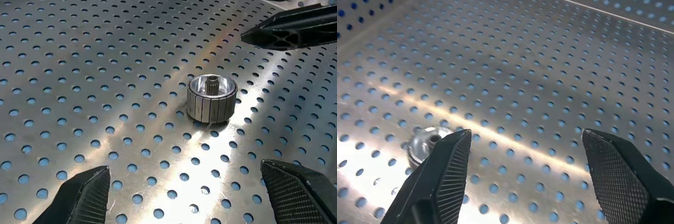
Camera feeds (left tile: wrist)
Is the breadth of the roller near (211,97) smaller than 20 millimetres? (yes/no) No
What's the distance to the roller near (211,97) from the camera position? 237 millimetres
